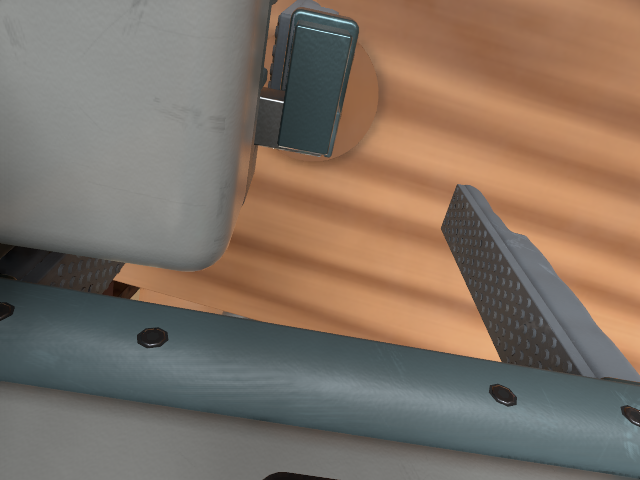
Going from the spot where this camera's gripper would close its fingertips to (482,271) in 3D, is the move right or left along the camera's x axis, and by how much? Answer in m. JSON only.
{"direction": "right", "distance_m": 0.058}

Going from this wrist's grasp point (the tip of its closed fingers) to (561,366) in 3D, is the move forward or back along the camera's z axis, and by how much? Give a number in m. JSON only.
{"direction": "back", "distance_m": 0.097}

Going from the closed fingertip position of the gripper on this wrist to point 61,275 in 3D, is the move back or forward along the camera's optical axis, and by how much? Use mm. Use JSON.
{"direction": "back", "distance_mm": 104}

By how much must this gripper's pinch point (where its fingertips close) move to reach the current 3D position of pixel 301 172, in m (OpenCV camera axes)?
(-0.015, -0.023, 0.128)

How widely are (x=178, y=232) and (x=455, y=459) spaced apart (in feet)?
0.163

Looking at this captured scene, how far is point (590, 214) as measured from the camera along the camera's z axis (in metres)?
0.326

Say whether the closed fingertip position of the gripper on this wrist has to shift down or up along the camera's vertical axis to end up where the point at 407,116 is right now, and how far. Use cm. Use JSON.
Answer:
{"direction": "up", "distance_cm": 5.9}

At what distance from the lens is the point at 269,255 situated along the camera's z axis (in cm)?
36.5

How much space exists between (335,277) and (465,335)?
0.121 metres

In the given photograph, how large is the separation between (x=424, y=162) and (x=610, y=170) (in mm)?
128

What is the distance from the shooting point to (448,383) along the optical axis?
2.97 inches

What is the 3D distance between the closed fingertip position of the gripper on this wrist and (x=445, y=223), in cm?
6.1

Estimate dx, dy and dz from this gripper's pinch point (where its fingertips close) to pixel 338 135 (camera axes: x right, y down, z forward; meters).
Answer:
(0.012, -0.046, 0.106)

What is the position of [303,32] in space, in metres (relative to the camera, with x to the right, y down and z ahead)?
(-0.003, -0.039, 0.084)

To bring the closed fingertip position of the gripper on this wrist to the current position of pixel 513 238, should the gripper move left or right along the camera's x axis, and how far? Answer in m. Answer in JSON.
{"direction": "right", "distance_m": 0.068}

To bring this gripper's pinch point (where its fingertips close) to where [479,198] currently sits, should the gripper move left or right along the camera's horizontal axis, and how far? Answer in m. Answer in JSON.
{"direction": "right", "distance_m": 0.067}

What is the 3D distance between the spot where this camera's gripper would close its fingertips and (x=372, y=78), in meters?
0.124

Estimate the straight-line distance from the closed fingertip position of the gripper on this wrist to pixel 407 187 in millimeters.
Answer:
140

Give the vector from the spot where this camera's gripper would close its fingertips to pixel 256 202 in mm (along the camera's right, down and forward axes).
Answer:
(-50, -2, 141)

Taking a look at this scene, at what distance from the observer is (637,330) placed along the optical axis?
1.181 feet
